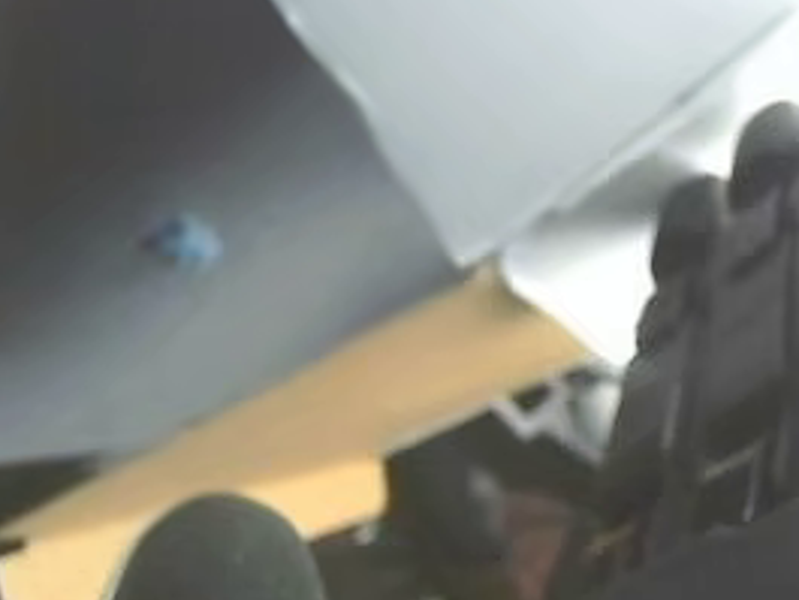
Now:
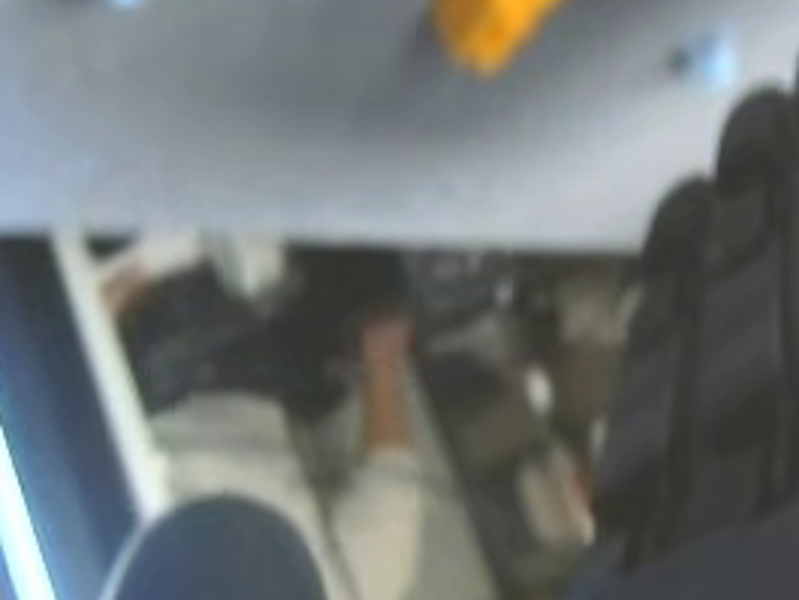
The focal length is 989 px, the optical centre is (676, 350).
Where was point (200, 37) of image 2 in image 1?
out of view
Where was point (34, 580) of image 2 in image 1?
out of view
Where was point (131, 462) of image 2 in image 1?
out of view
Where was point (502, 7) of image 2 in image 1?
out of view
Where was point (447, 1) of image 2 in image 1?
out of view
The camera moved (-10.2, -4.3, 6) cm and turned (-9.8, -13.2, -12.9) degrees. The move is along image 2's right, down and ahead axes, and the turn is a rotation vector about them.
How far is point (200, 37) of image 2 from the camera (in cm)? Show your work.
Match in image 1: out of view, so can't triangulate
Depth by eye ≈ 26.2 cm
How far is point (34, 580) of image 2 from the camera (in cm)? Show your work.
Match in image 1: out of view, so can't triangulate
Depth by eye ≈ 49.2 cm
